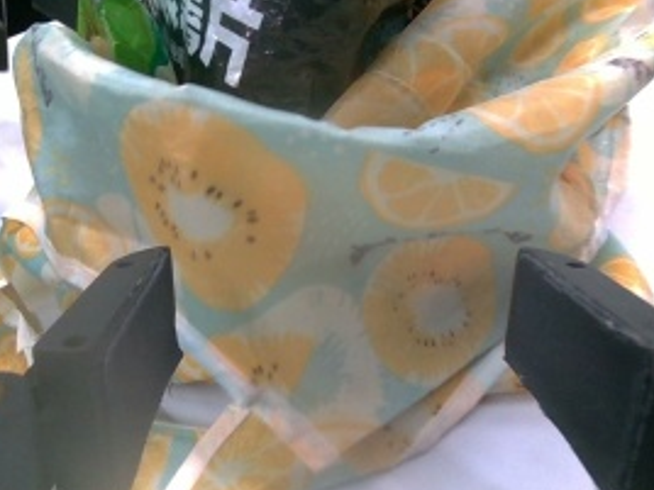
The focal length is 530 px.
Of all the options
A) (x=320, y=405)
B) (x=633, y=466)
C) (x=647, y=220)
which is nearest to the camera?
(x=633, y=466)

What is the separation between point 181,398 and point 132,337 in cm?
13.1

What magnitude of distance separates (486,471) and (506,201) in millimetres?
87

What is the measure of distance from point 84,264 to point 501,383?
14.0cm

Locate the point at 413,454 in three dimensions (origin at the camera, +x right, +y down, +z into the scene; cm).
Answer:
(2.7, 6.7, 17.1)

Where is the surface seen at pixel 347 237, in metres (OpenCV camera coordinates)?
(0.005, -0.002, 0.137)

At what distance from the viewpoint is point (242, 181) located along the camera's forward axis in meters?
0.13

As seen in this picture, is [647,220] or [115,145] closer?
[115,145]

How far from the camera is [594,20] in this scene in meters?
0.17

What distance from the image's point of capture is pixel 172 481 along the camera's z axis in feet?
0.53

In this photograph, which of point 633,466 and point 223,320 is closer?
point 633,466

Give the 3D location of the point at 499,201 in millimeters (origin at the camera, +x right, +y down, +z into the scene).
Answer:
(44, -11, 140)

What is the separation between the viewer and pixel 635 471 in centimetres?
7.4

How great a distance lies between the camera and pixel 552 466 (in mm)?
167

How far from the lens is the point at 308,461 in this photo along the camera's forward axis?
161 mm

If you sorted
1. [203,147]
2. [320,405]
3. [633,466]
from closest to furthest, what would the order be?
1. [633,466]
2. [203,147]
3. [320,405]

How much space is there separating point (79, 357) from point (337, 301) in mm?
92

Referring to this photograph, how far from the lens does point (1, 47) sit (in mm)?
218

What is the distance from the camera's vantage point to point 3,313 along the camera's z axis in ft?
0.66

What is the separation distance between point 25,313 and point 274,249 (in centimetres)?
11.9

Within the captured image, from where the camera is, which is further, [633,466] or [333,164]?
[333,164]

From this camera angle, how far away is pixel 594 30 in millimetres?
169

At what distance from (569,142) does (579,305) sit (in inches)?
2.66
